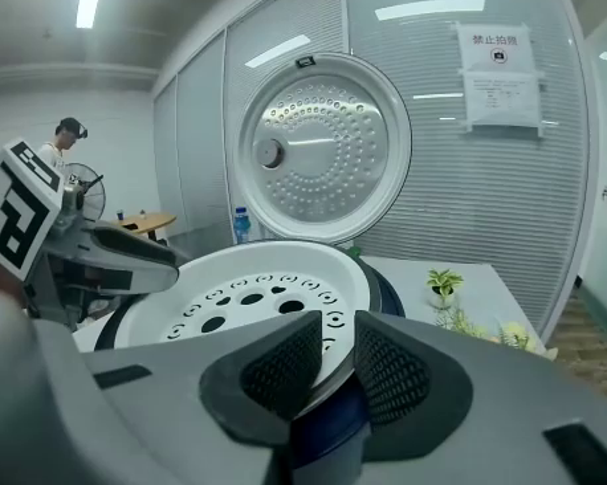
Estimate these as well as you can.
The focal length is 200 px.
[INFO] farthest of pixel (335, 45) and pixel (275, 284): Pixel (335, 45)
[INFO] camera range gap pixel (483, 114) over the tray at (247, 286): 25.8cm
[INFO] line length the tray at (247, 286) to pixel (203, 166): 193.9cm
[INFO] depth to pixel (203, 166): 176.7cm
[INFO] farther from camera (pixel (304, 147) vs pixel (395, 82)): Pixel (395, 82)
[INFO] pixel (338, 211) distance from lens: 26.3cm
